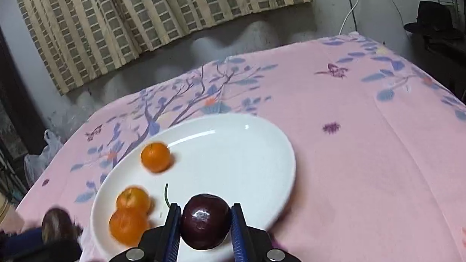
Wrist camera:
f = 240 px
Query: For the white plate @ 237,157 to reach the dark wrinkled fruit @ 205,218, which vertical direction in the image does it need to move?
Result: down
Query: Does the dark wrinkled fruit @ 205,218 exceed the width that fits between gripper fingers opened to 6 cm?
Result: no
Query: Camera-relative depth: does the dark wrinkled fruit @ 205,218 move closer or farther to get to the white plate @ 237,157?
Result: farther
